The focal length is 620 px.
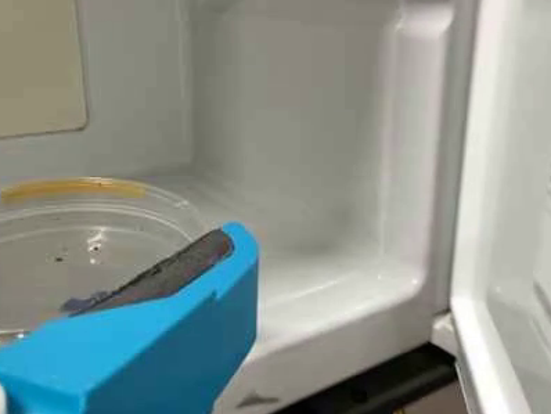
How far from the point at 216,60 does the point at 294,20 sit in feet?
0.289

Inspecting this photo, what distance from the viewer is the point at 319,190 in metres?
0.360

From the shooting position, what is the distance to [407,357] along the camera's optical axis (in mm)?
323

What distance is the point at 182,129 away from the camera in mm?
480

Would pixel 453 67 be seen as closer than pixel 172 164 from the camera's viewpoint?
Yes

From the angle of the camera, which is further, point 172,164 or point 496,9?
point 172,164

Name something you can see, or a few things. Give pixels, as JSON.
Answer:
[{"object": "petri dish", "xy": [2, 272]}]

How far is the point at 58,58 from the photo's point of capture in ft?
1.414

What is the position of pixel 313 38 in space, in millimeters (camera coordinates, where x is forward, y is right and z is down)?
(349, 22, -96)

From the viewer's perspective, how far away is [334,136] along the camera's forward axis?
1.135ft

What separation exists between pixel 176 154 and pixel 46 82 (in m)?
0.105

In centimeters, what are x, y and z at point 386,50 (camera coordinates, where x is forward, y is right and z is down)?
(30.6, 5.6, -7.8)

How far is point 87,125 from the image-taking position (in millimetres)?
456

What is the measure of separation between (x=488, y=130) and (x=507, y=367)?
9.9 cm

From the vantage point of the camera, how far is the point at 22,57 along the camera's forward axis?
1.381 ft

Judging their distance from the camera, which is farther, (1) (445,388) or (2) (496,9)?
(1) (445,388)

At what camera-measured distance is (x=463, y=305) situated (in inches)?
11.36

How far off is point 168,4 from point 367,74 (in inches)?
7.71
